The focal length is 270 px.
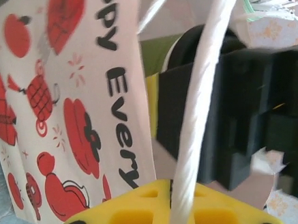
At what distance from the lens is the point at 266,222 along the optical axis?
2.47 inches

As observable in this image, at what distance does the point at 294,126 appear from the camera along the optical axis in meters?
0.10

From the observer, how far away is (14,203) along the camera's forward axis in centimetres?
31.7

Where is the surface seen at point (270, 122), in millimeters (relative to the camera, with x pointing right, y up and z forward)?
(50, -4, 107)

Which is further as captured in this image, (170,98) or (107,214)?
(170,98)

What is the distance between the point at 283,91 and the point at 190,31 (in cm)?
7.8

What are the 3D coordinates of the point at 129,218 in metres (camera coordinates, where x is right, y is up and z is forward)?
(-0.005, -0.028, 0.073)

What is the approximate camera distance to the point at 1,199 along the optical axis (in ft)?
1.06

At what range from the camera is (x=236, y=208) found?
0.07 m

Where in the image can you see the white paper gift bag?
(70, 99)

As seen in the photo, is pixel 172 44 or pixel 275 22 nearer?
pixel 172 44

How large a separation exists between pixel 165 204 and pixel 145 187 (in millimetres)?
13

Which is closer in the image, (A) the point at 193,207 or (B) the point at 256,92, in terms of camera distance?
(A) the point at 193,207

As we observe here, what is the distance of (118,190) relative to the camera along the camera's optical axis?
0.15m

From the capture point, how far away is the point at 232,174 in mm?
121

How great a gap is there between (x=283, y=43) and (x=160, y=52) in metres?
0.68

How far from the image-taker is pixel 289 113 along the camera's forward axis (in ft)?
0.34
